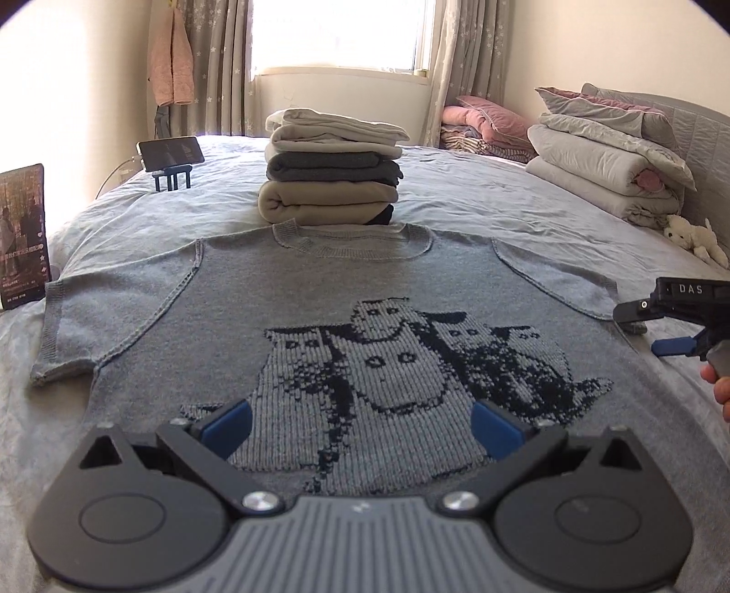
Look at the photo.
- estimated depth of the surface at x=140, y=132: 1.705 metres.
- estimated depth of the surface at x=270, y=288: 0.294 metres.
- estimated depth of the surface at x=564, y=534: 0.045 metres.
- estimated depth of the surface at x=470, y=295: 0.312 metres.
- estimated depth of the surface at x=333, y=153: 0.410 metres.
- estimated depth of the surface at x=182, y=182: 0.649 metres.
